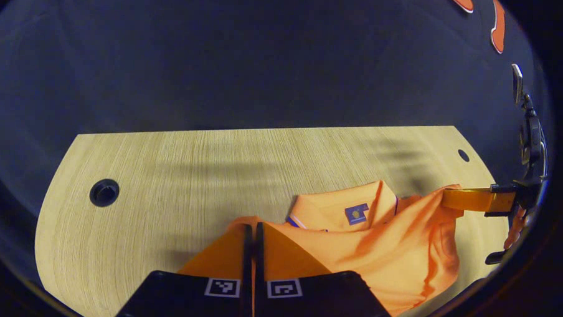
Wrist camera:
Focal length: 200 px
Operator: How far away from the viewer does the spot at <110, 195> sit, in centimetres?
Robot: 22.3 centimetres
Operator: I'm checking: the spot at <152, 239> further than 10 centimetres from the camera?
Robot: Yes
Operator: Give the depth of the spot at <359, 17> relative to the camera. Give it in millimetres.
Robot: 190 millimetres
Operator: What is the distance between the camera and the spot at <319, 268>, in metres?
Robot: 0.085 metres
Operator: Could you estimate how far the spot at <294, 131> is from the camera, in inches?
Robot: 15.2 inches
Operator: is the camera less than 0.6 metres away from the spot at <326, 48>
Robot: Yes
